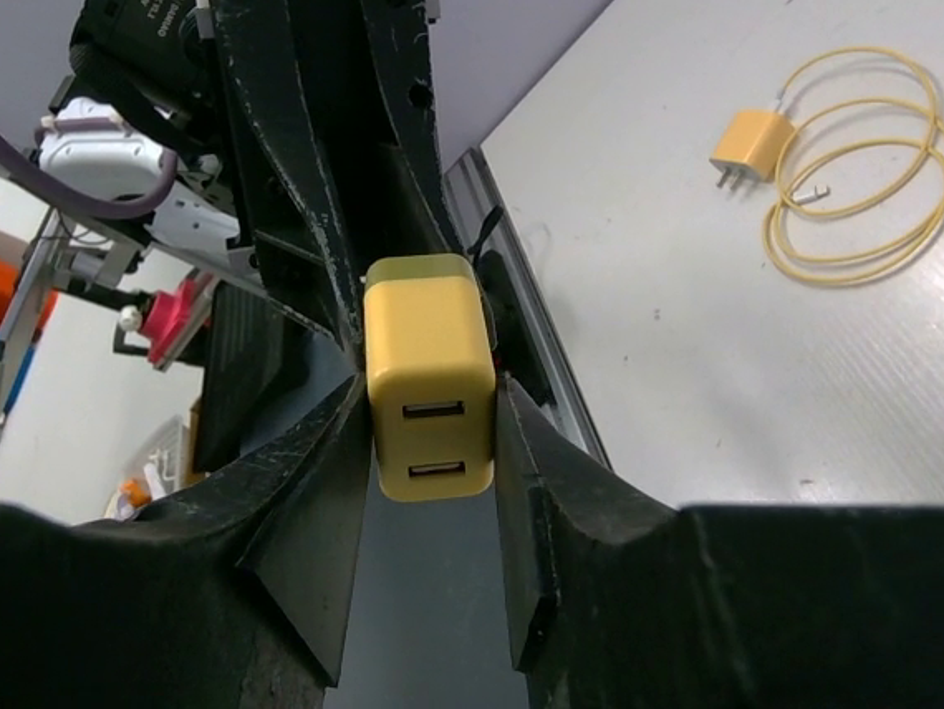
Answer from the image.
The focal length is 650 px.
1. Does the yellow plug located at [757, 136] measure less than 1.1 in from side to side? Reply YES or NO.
NO
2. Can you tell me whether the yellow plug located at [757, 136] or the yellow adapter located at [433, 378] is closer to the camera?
The yellow adapter
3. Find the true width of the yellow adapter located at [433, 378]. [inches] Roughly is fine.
1 in
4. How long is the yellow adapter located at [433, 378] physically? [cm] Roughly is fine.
6 cm
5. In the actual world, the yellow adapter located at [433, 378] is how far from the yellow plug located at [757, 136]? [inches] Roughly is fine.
16 in
